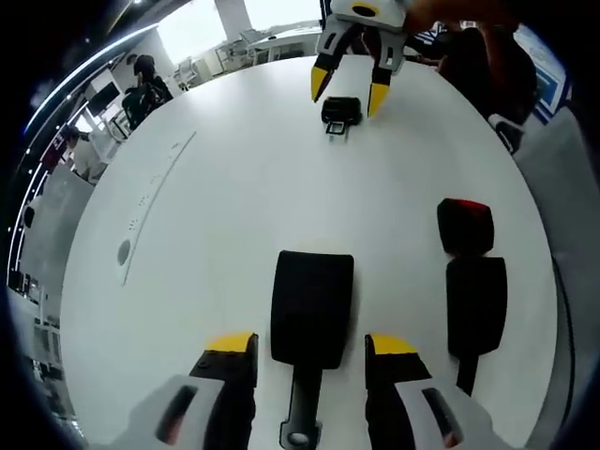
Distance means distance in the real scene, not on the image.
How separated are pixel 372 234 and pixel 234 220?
126 millimetres

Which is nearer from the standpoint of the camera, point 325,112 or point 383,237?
point 383,237

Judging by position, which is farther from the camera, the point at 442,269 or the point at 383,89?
the point at 383,89

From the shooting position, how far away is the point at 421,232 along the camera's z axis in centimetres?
14.9

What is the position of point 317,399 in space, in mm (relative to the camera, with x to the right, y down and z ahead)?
(6, 112, 106)

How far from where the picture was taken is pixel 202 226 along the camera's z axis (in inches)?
7.29

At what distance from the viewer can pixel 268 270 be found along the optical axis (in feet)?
0.509

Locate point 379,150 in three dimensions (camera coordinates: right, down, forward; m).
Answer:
(0.078, -0.099, 0.194)

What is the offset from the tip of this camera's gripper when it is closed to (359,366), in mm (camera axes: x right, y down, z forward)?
(32, 30, 0)

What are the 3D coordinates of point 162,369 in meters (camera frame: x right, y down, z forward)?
(-0.147, 0.131, 0.126)

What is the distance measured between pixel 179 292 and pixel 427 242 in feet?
0.754

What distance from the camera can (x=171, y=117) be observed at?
1.240ft

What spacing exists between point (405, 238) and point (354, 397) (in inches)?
5.14

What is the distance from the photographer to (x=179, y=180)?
0.228 meters

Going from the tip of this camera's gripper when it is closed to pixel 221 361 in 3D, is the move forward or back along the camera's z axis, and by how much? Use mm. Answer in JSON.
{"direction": "back", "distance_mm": 46}

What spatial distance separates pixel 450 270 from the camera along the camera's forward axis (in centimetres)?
11.9

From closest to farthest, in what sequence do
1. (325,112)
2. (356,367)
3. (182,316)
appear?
(356,367)
(182,316)
(325,112)

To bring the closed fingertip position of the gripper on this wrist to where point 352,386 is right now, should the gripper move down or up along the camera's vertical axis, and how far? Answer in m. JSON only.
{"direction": "down", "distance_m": 0.045}

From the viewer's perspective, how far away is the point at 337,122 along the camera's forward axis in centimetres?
21.3

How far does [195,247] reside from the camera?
0.577 ft

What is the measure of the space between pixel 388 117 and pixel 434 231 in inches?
7.00

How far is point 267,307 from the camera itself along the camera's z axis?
0.469 feet

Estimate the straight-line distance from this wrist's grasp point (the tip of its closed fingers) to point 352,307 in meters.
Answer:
0.035

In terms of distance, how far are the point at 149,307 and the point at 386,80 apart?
0.366 m

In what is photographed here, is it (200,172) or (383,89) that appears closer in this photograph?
(383,89)

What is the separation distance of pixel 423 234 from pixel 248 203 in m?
0.163

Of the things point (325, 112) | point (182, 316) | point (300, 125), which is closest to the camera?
point (182, 316)
